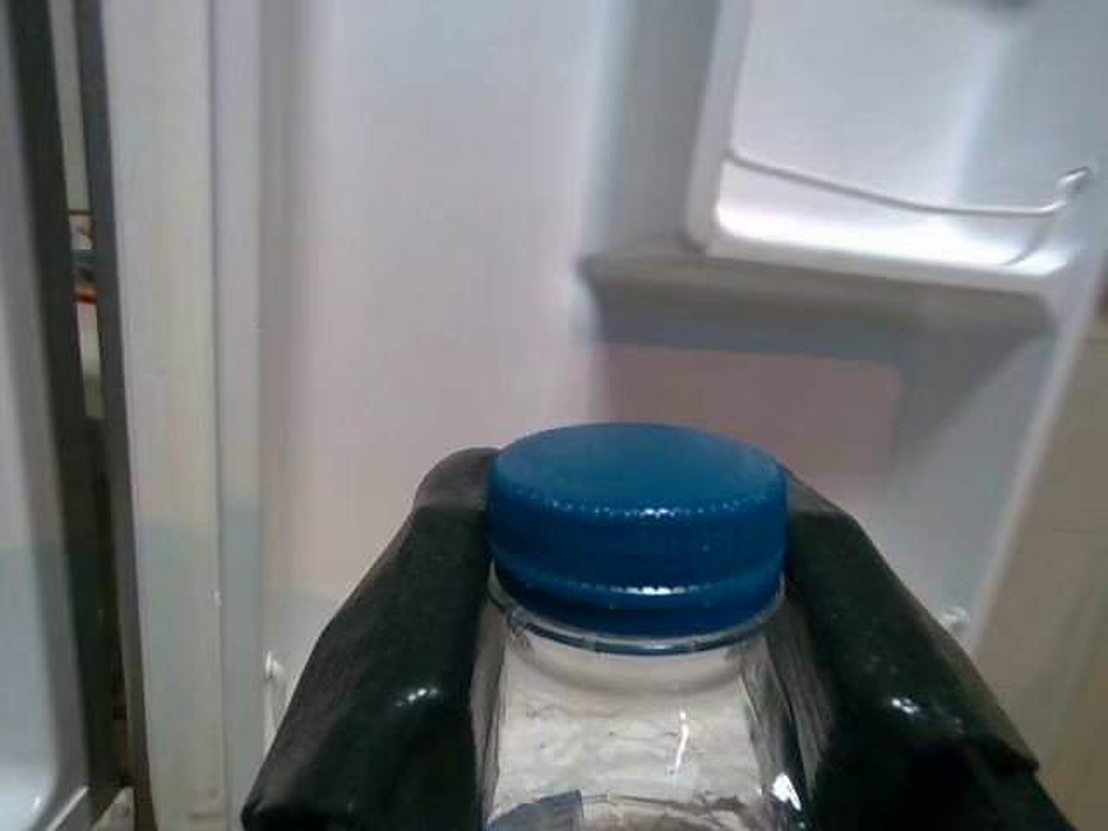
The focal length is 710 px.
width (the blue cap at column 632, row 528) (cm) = 2.9
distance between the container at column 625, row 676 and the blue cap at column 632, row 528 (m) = 0.016
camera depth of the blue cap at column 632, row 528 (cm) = 6.1
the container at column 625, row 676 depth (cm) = 6.6
